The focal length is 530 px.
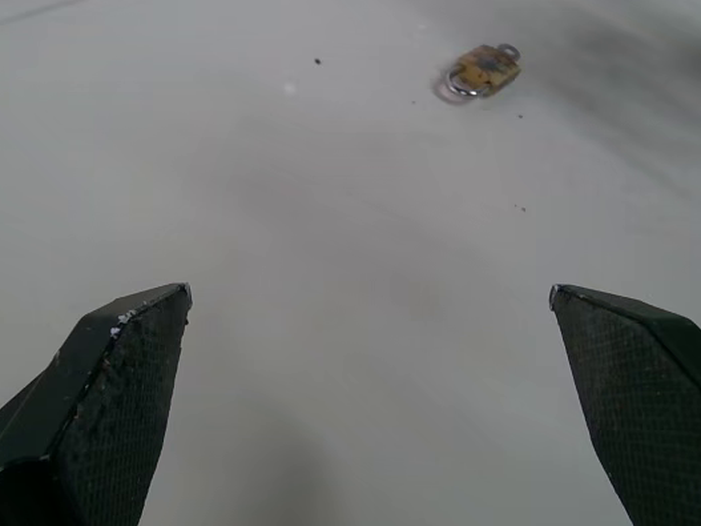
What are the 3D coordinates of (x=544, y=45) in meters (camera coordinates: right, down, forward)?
(0.096, -0.107, 0.263)

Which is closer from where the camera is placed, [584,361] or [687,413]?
[687,413]

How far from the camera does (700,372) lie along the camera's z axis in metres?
0.067

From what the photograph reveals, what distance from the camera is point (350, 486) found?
0.381ft

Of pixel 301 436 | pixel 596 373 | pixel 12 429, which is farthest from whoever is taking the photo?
pixel 301 436

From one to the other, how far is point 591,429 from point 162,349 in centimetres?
7.2

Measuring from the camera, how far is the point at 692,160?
0.239 metres

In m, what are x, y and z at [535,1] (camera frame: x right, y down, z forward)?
(0.099, -0.140, 0.284)

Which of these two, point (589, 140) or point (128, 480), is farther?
point (589, 140)

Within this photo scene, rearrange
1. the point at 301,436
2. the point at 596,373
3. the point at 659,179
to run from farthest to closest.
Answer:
the point at 659,179, the point at 301,436, the point at 596,373

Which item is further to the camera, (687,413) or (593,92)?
(593,92)

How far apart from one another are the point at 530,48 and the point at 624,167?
7.7 cm

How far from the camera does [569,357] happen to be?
98 mm

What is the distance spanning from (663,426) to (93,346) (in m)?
0.076

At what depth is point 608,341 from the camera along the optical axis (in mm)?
85

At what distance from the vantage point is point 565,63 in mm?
259

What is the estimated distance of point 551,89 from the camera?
24.5cm

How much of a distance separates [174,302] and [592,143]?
0.202 meters

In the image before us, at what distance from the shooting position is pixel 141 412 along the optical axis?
7.4cm

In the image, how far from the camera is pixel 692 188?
22.8cm

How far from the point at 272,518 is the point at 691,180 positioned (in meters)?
0.223

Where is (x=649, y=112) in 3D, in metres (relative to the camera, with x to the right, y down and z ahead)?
(0.140, -0.071, 0.252)
